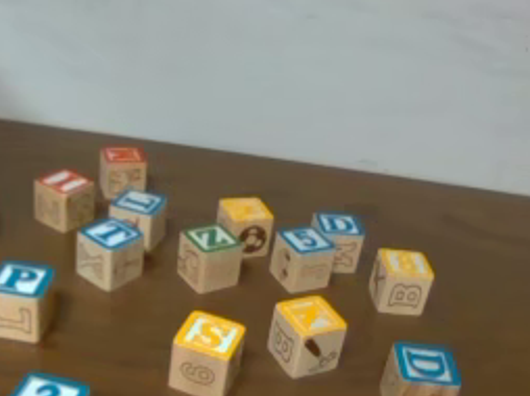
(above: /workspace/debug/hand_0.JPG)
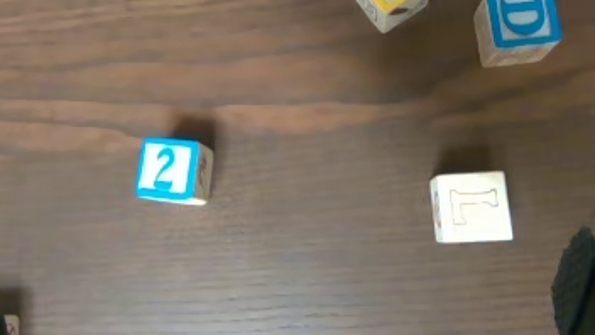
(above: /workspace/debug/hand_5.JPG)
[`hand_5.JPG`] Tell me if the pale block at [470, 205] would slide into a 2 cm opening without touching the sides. Nope
